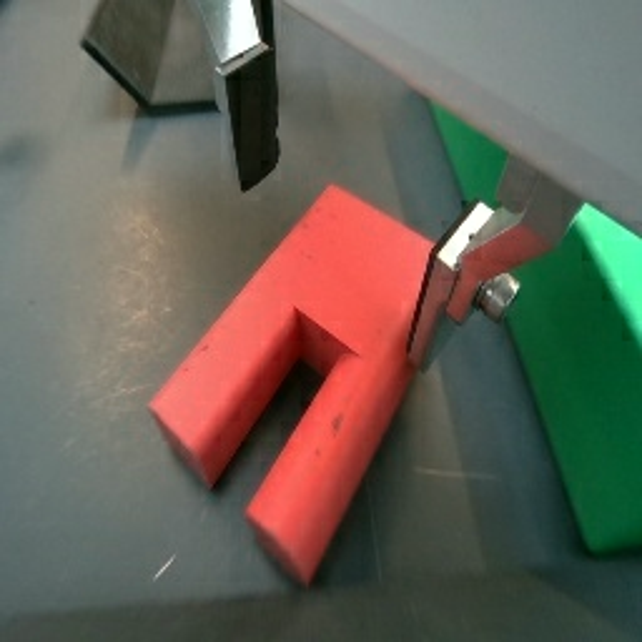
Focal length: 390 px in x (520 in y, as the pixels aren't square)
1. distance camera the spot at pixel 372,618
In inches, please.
3.9 inches
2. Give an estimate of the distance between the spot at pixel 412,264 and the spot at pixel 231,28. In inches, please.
3.5 inches
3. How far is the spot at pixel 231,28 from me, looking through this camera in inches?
5.2 inches
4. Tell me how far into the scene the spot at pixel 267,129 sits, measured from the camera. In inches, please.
6.1 inches
